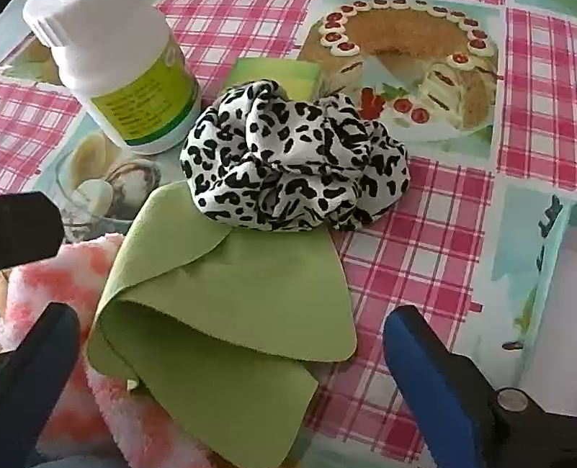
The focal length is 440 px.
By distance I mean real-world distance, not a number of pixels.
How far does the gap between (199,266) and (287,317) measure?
3.6cm

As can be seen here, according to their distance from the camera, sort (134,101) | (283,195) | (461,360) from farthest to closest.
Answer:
(134,101), (283,195), (461,360)

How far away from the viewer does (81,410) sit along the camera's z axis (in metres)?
0.119

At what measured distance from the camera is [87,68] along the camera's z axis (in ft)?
0.542

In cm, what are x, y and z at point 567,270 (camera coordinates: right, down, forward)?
(11.0, 1.7, 14.9)

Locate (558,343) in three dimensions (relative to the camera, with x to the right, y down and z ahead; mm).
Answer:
(100, 42, 138)

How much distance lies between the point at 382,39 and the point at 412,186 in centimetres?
9.9

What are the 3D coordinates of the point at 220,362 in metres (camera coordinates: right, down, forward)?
(-0.020, 0.039, 0.130)

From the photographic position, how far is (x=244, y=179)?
15.6cm

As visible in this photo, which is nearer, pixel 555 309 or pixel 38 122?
pixel 555 309

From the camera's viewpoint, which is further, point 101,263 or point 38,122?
point 38,122

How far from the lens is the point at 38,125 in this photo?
258mm

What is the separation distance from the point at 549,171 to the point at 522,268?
0.163 ft

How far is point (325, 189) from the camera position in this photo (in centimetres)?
15.6

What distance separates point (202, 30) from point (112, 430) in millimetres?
246

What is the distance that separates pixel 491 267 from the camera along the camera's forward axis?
0.162 m

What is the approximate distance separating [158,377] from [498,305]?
0.401ft

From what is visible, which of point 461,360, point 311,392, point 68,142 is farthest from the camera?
point 68,142

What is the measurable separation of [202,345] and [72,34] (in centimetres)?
13.0

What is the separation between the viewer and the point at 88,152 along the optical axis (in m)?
0.238

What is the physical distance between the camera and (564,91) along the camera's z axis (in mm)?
190

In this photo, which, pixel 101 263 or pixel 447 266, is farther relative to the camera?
pixel 447 266

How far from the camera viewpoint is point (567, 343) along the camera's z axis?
0.451 ft
